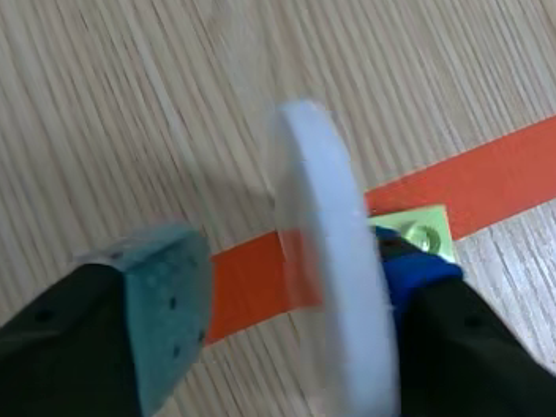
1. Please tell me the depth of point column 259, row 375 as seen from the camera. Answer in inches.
6.2 in
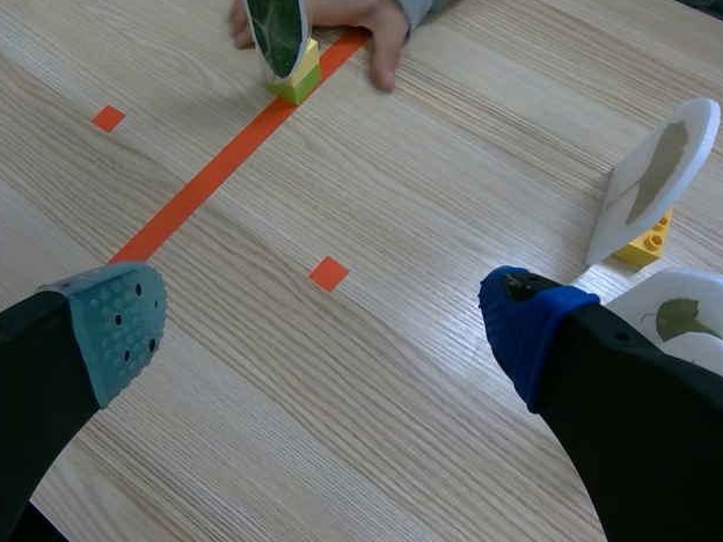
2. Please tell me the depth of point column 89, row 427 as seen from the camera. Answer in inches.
10.6 in
